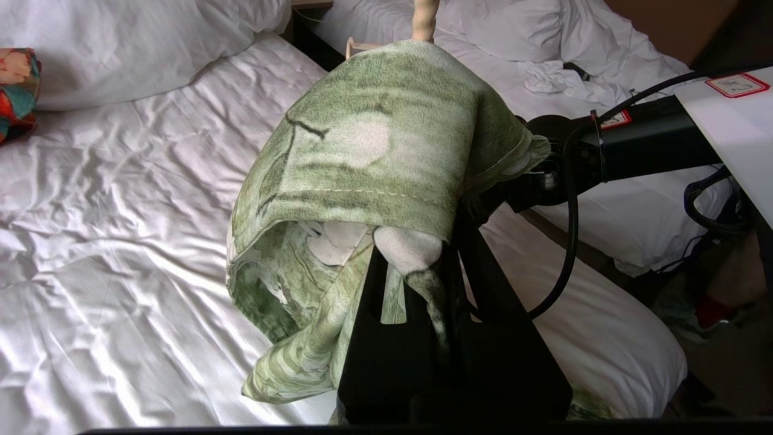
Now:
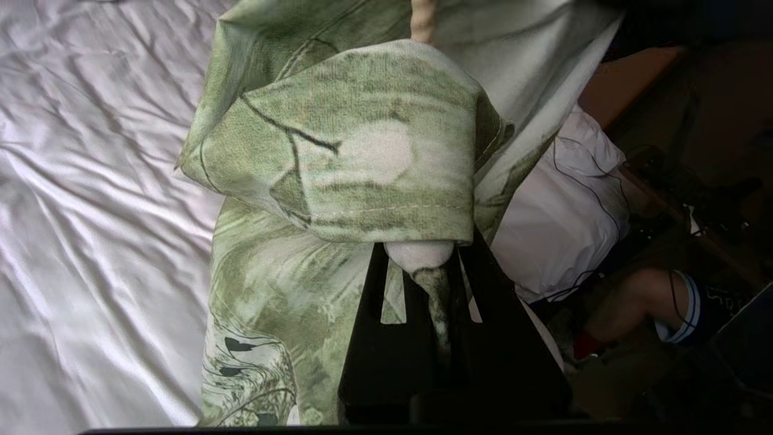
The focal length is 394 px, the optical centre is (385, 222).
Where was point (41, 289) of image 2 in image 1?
[192, 361]
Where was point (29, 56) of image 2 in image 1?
[141, 156]
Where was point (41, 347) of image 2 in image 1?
[203, 411]
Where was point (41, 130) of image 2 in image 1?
[163, 221]
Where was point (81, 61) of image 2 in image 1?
[178, 149]
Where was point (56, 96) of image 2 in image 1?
[167, 187]
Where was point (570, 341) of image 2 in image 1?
[691, 308]
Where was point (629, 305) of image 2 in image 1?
[759, 264]
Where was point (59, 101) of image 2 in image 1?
[170, 191]
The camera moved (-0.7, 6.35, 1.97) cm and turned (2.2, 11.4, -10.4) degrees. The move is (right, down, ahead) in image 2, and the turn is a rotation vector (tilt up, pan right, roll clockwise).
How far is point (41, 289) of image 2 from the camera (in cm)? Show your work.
Match in image 1: (192, 361)
Lens distortion: small
Corrected for the turn = (192, 361) rotated by (-2.2, -11.4, 10.4) degrees = (51, 348)
Parallax in y = 348 − 289 = 59 px
Pixels from centre = 348 − 222 = 126 px
Depth = (focal length × move down − pixels from centre × move ahead) / parallax = (394 × 6.35 − 126 × 1.97) / 59 = (2501.9 − 248.22) / 59 = 2253.68 / 59 = 38.2 cm
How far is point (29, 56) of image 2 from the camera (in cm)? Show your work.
Match in image 1: (141, 156)
Lens distortion: small
Corrected for the turn = (141, 156) rotated by (-2.2, -11.4, 10.4) degrees = (37, 105)
Parallax in y = 105 − 56 = 49 px
Pixels from centre = 105 − 222 = -117 px
Depth = (focal length × move down − pixels from centre × move ahead) / parallax = (394 × 6.35 − (-117) × 1.97) / 49 = (2501.9 − (-230.49)) / 49 = 2732.39 / 49 = 55.8 cm
